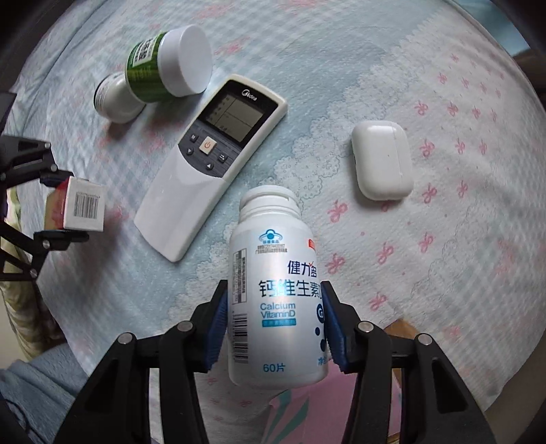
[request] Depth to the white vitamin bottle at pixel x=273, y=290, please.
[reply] Close to 0.086 meters.
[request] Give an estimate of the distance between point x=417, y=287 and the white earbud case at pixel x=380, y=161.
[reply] Roughly 0.096 meters in a straight line.
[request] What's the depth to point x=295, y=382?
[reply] It's roughly 0.071 meters from the lens.
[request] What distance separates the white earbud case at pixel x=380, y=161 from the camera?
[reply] Depth: 0.121 meters.
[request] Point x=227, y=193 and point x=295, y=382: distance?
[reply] Approximately 0.124 meters.
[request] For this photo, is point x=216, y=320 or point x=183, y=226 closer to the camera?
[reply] Point x=216, y=320 is closest.
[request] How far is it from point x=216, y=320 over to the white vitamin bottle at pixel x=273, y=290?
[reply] It comes to 0.029 meters.
